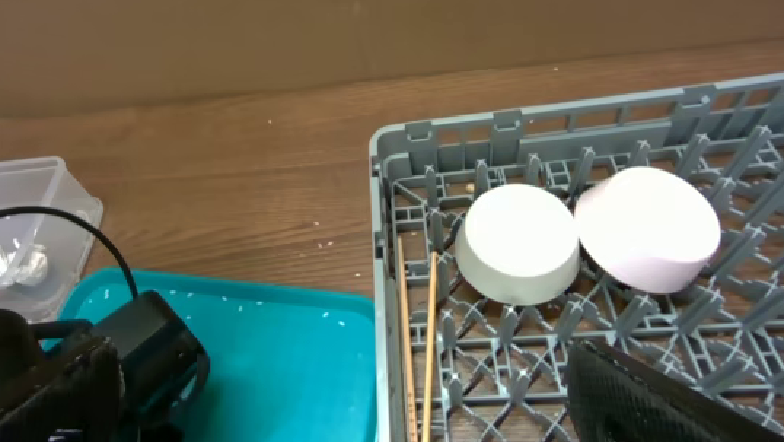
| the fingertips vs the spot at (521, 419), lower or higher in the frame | Higher |
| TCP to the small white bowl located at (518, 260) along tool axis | 28.3 cm |
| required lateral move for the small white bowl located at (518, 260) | Right |
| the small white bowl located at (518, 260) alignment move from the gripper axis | Right by 15.1 cm; down by 15.8 cm |
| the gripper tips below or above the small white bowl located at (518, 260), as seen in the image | Below |
